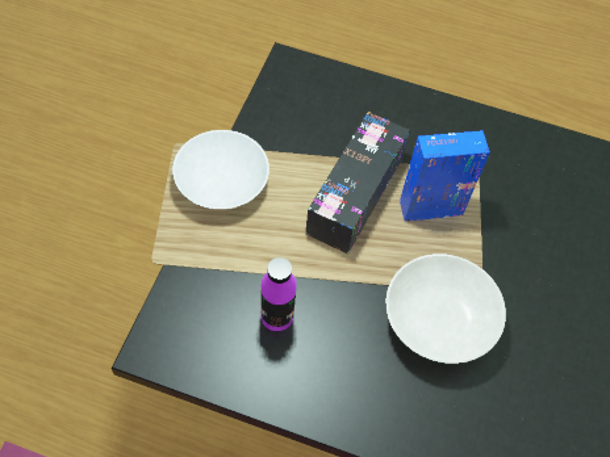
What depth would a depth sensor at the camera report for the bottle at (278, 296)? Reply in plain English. Around 40.1 inches.
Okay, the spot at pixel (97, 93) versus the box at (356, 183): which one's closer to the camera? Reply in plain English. the box at (356, 183)
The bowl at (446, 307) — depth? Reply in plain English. I'd say 44.7 inches.
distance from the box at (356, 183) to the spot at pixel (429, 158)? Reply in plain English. About 5.0 inches apart.
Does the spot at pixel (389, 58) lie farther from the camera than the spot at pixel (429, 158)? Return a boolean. true
